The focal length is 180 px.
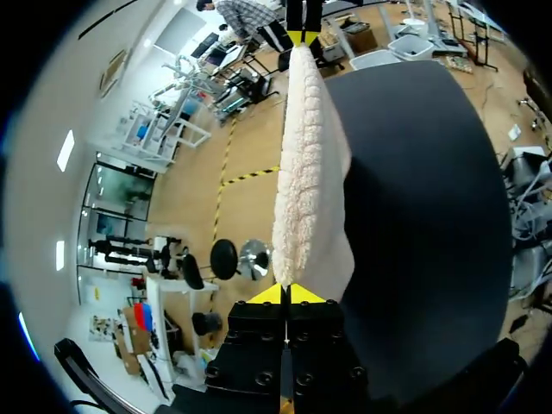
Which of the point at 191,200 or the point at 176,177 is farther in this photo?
the point at 176,177

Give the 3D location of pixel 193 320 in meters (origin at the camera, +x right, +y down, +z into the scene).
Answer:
(-0.810, 0.975, 1.312)

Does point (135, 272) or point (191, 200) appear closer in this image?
point (191, 200)

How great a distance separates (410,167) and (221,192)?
1.769 metres

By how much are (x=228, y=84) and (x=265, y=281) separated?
93.33 inches

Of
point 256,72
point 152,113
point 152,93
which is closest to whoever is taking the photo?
point 152,93

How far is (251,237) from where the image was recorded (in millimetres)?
1488

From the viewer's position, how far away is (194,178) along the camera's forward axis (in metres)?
2.268

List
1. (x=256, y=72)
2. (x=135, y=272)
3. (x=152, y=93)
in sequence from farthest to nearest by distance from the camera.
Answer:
(x=135, y=272) > (x=256, y=72) > (x=152, y=93)

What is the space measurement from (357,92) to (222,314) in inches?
72.35

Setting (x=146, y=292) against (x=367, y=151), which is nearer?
(x=367, y=151)

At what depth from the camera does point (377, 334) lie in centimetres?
31.5

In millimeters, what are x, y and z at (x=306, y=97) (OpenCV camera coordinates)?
(19, -94, 127)

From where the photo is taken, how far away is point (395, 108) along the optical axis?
38.9 centimetres

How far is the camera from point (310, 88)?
125mm

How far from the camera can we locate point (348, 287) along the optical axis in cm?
38.6

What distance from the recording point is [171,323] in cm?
190.9

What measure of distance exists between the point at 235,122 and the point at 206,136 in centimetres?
58.3

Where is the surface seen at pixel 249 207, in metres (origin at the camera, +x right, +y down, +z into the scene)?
(-0.286, -0.051, 1.570)

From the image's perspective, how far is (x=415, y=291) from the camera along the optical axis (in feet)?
0.971

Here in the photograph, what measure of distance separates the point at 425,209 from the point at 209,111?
3261 millimetres

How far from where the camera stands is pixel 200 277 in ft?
3.582

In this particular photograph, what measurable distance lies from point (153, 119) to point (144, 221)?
2.175 m
